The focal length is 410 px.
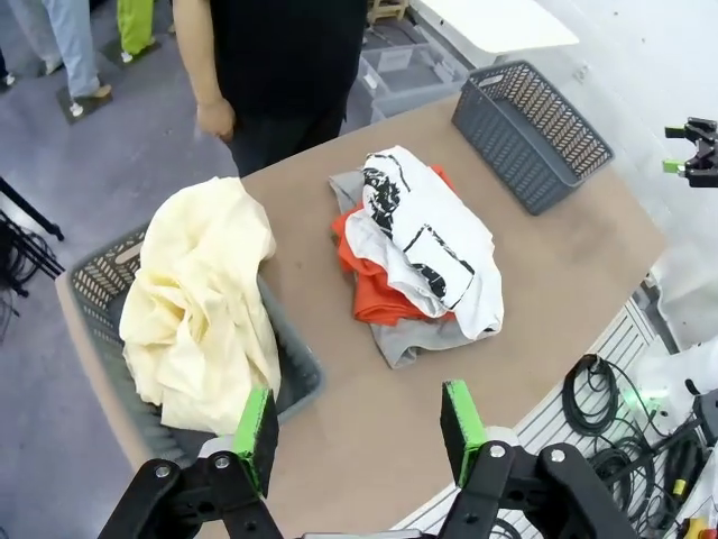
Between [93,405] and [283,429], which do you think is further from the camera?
[93,405]

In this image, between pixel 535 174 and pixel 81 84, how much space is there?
6.680 feet

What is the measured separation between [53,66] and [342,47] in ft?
7.270

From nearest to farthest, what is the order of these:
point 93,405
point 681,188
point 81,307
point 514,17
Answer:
point 81,307
point 514,17
point 93,405
point 681,188

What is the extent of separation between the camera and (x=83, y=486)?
1.074m

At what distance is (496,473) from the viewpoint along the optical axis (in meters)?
0.087

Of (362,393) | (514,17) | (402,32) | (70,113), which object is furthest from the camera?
(402,32)

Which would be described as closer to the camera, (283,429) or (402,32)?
(283,429)

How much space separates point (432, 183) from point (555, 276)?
320 mm

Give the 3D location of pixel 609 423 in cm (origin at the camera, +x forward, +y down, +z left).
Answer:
(74.9, 34.8, -57.5)

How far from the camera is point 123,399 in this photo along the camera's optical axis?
1.289 feet

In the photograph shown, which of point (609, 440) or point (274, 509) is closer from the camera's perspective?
point (274, 509)

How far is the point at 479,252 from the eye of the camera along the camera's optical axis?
570 millimetres

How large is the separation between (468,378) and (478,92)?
1.702 feet

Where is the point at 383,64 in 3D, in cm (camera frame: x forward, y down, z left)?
(207.0, -115.2, -14.7)

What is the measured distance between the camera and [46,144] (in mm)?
1567

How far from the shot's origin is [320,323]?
0.594 m

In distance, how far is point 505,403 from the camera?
59.5 cm

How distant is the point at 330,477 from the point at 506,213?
0.560 meters

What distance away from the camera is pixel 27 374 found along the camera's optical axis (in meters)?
1.173

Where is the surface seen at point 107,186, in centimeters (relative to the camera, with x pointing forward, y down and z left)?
(154.1, -37.1, 111.1)

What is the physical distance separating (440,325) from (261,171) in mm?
396

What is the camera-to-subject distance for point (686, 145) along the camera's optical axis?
132.7cm
